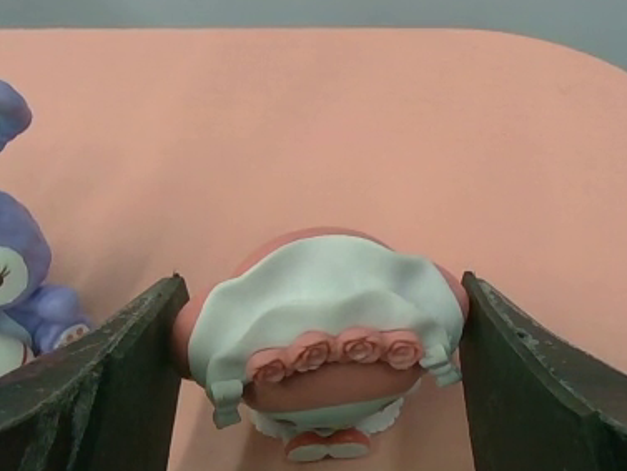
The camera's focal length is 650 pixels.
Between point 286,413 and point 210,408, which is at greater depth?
point 210,408
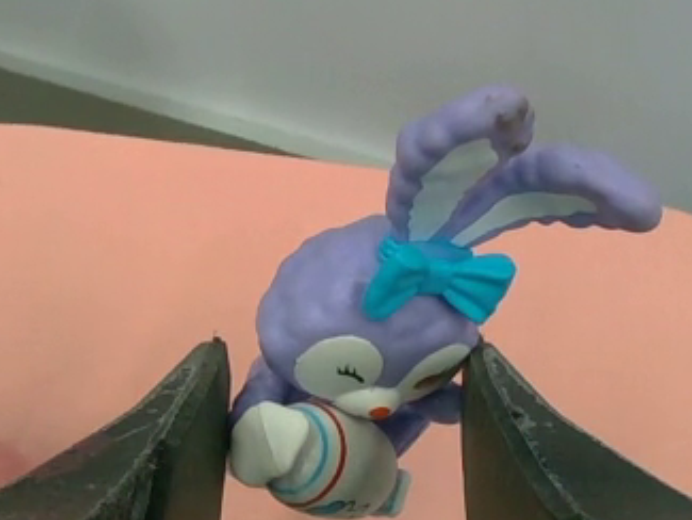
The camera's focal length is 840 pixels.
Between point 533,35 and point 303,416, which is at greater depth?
point 533,35
